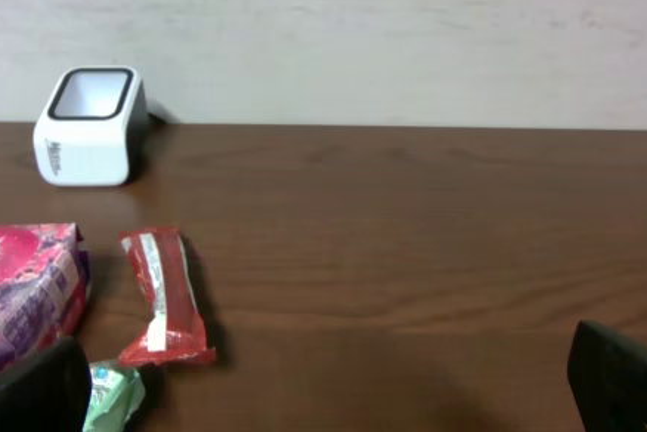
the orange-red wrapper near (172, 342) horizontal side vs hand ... left
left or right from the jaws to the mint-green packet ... left
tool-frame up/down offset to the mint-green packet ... down: 111 mm
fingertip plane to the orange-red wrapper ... 144 mm
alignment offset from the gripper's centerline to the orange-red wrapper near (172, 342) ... left: 85 mm; down: 118 mm
